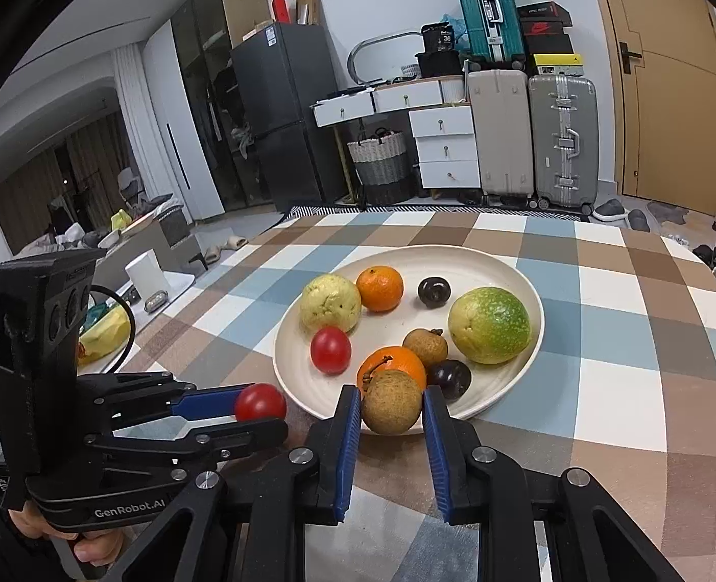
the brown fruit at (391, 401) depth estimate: 11.1 centimeters
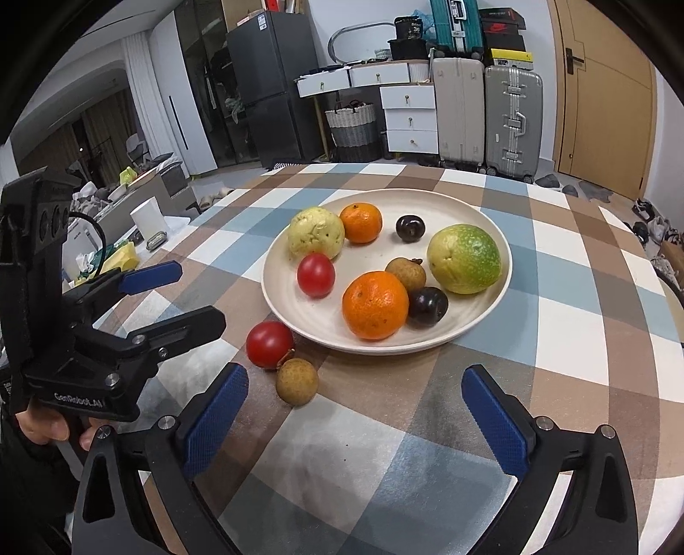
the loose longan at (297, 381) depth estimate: 13.4 centimeters
